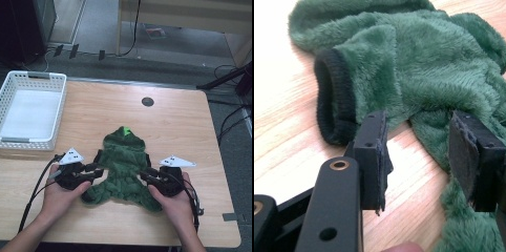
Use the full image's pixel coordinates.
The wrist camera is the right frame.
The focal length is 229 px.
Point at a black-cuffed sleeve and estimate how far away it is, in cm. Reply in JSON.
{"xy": [331, 99], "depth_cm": 12.8}
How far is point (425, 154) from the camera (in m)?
0.147
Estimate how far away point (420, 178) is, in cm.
13.6
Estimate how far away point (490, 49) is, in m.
0.186
